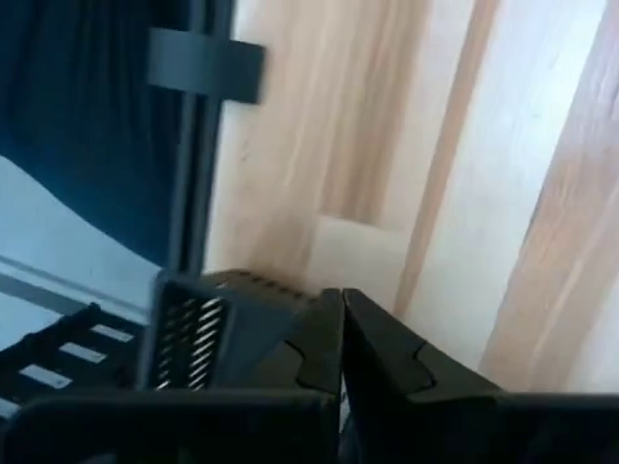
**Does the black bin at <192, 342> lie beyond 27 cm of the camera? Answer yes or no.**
No.

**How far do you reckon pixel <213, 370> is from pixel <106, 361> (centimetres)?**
24.1 cm or so.

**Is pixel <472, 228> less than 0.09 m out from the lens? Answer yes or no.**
No.

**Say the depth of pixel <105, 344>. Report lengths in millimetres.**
407 mm from the camera.

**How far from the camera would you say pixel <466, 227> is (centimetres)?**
About 17.5 cm.

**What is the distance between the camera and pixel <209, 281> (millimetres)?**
177 mm, roughly.

